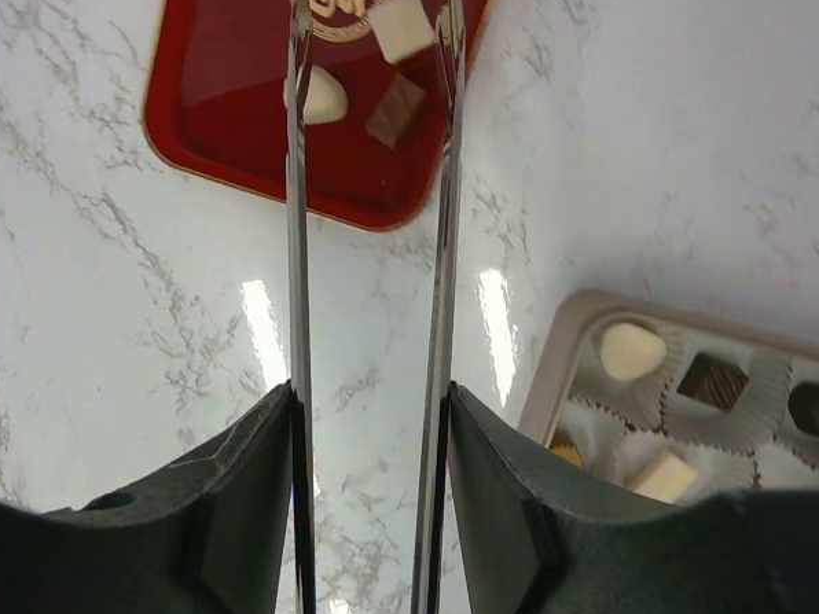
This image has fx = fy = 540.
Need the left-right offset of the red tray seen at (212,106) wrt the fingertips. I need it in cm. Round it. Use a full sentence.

For the fingers to line up with the red tray seen at (212,106), the hand should shift 9 cm left.

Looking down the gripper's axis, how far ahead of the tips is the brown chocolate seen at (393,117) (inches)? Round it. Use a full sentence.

Ignoring sideways offset, the brown chocolate seen at (393,117) is ahead of the fingertips along the gripper's pointing direction by 7 in.

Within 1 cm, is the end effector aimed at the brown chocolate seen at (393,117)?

No

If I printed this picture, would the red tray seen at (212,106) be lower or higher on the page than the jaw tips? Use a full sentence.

In the picture, the red tray seen at (212,106) appears higher than the jaw tips.

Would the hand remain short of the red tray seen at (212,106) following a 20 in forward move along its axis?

No

